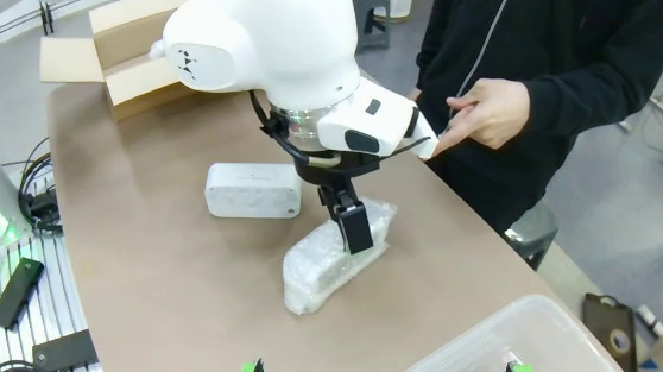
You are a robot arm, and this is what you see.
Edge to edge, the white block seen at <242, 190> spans 3 in.
